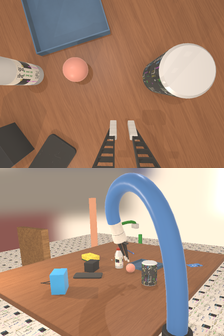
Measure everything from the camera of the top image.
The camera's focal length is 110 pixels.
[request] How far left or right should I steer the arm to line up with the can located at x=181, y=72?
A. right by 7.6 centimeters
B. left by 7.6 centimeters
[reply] A
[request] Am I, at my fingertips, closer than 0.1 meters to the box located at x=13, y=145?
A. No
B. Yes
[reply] A
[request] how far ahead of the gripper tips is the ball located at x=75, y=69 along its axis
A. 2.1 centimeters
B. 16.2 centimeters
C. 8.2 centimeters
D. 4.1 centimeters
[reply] C
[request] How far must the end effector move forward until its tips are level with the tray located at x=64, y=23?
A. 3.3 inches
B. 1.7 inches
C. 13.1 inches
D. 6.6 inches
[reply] D
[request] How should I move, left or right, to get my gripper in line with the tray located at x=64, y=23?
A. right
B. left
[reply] B
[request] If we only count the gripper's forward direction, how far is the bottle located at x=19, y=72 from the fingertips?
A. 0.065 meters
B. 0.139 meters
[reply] A
